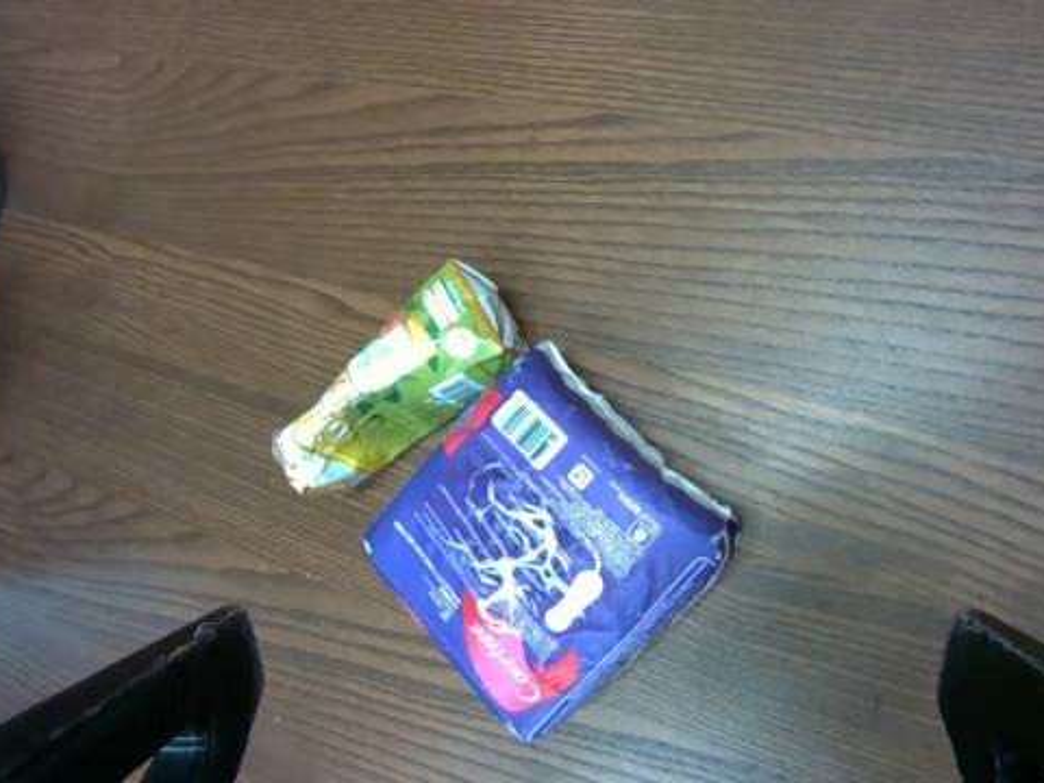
Question: How should the purple packet at (x=547, y=542) be displaced, using the camera's left/right, up/down and forward/back directions, so that it sits where the barcode at (x=523, y=423) is?
Answer: 1.1 cm left, 4.9 cm up, 0.9 cm forward

Question: With fingers that open to 6 cm, is the purple packet narrow enough for the gripper to close around it? Reply YES or NO.
Answer: NO

